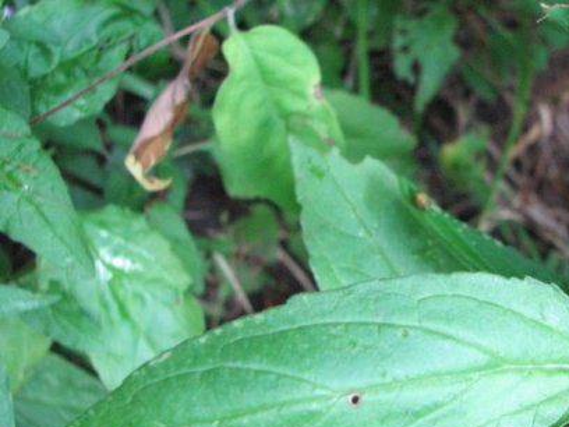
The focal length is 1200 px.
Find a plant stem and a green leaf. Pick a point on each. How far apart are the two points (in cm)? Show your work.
Plant stem: at (512, 134), depth ~ 26.1 cm
Green leaf: at (346, 387), depth ~ 15.3 cm
Difference in the image plane ~ 5.6 cm
Depth difference = 26.1 - 15.3 = 10.8 cm
Total distance = sqrt(difference in the image plane**2 + depth difference**2) = sqrt(5.6**2 + 10.8**2) = 12.2 cm
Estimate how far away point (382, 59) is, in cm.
27.1
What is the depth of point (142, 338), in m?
0.195
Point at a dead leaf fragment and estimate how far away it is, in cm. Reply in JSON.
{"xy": [168, 113], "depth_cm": 19.4}
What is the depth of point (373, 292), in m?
0.155
